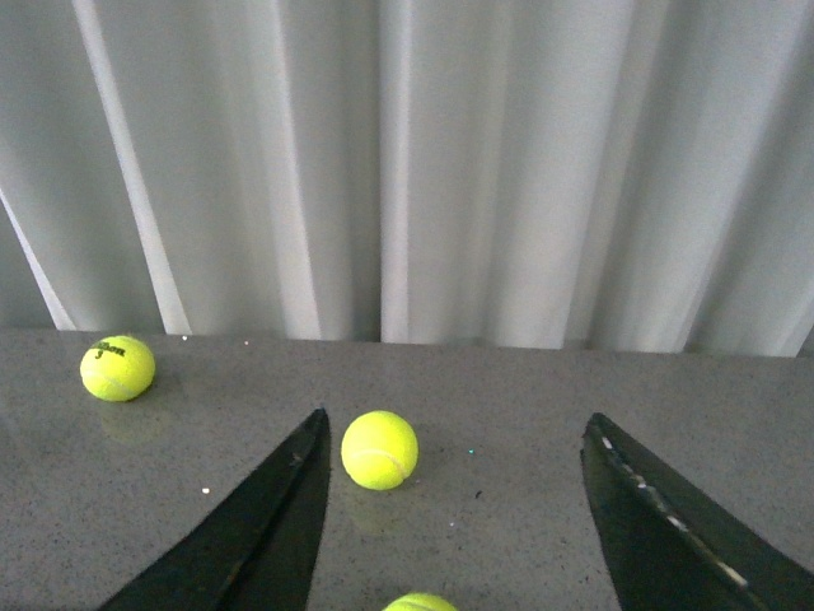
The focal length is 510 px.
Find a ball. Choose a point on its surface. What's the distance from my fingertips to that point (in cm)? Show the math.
Where the fingertips would meet: pixel (447, 425), depth ≈ 10.0 cm
Ball: pixel (379, 444), depth ≈ 42.1 cm
Ahead = object depth - fingertip depth = 42.1 - 10.0 = 32.1 cm
Right of the fingertips ≈ -3.1 cm
Down from the fingertips ≈ 8.8 cm
Straight-line distance = √(ahead² + right² + down²) = √(32.1² + (-3.1)² + 8.8²) = 33.4 cm
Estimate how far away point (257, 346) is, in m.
0.64
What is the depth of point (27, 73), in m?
0.49
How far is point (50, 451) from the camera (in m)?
0.48
